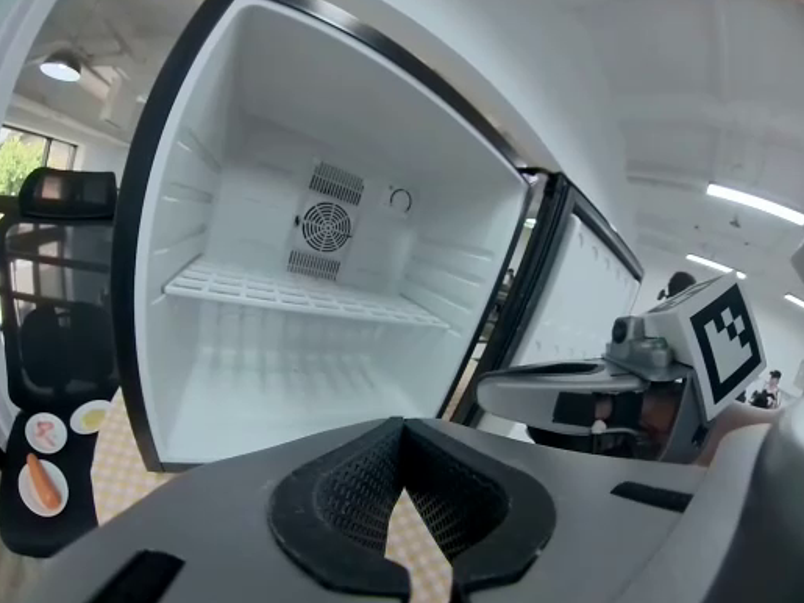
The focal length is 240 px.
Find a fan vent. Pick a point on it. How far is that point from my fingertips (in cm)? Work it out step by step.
Where the fingertips would meet: pixel (413, 411), depth: about 11.0 cm
Fan vent: pixel (323, 222), depth: about 36.1 cm
Ahead = object depth - fingertip depth = 36.1 - 11.0 = 25.1 cm
Right of the fingertips: about -12.7 cm
Down from the fingertips: about -18.4 cm
Straight-line distance = sqrt(ahead^2 + right^2 + down^2) = sqrt(25.1^2 + (-12.7)^2 + (-18.4)^2) = 33.6 cm
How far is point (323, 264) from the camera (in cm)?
39.1
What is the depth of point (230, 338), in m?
0.344
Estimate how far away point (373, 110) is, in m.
0.211
